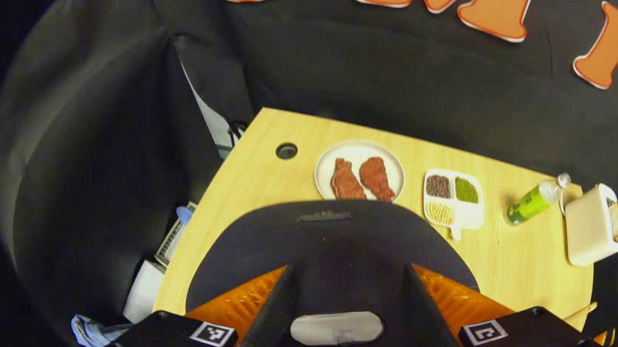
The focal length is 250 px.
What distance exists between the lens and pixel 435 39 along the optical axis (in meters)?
0.363

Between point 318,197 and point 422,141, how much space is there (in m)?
0.335

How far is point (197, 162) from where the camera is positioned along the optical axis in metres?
1.066

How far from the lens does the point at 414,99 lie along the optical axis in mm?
522

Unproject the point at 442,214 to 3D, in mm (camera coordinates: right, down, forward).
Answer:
(278, 102, 444)

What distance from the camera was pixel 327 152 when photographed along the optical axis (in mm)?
562

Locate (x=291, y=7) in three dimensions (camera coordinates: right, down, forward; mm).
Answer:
(-60, -429, 428)

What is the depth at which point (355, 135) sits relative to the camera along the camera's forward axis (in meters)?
0.625

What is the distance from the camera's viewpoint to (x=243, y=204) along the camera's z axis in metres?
0.535

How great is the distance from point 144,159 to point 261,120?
48.3 cm

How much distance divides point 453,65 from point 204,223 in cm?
67.6

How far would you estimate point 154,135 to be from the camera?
2.474 ft

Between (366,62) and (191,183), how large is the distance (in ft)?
3.153

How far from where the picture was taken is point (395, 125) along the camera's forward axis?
0.627 m

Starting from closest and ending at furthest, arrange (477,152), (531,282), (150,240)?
(531,282) → (477,152) → (150,240)

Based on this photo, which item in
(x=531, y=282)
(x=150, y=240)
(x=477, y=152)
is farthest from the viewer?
(x=150, y=240)

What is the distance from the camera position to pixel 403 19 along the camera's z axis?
0.358 meters

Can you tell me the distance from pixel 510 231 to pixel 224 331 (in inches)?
24.11

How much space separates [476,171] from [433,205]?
0.196 m

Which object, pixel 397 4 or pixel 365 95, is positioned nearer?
pixel 397 4

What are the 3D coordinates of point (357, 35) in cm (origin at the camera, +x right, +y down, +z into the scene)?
(9.4, -34.3, 43.9)

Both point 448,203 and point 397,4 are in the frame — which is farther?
point 448,203

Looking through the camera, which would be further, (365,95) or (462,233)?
(365,95)
